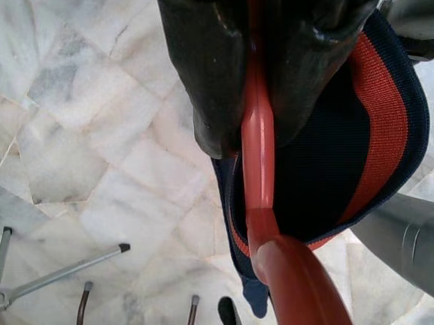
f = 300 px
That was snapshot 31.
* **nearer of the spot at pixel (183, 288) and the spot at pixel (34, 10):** the spot at pixel (34, 10)
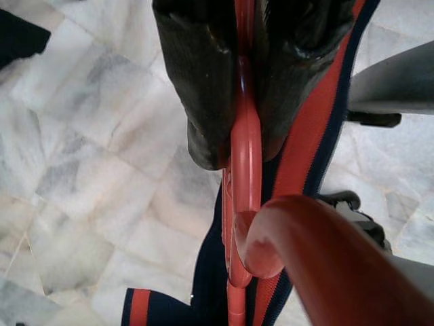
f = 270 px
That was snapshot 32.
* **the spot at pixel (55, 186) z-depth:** 34.8 inches
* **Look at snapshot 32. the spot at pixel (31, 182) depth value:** 35.2 inches
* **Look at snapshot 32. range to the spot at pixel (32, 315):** 37.7 inches
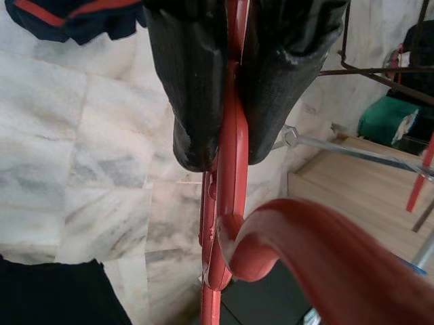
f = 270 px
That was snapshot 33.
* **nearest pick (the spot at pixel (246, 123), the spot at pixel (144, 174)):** the spot at pixel (246, 123)
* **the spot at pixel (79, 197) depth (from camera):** 34.4 inches
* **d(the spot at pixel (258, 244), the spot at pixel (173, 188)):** 41.6 inches
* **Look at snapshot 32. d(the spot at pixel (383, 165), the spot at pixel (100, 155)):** 33.0 inches
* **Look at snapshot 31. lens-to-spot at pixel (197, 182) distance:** 36.0 inches
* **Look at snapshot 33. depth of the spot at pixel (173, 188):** 43.4 inches
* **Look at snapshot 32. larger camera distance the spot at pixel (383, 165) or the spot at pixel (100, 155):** the spot at pixel (100, 155)
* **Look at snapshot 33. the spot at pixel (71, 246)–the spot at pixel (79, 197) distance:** 7.5 inches
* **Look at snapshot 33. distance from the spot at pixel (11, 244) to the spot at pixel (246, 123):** 39.2 inches
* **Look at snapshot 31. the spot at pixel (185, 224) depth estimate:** 37.8 inches
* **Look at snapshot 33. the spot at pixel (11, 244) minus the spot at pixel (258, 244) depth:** 29.0 inches
